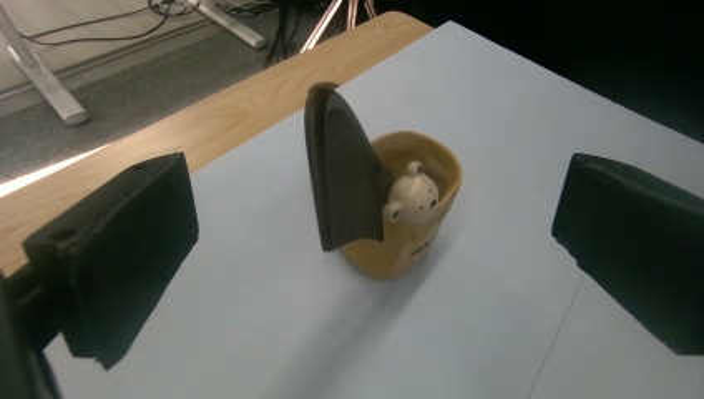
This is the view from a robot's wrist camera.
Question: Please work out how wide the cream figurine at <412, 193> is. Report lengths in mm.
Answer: 25 mm

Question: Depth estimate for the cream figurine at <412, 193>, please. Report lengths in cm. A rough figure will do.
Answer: 19 cm

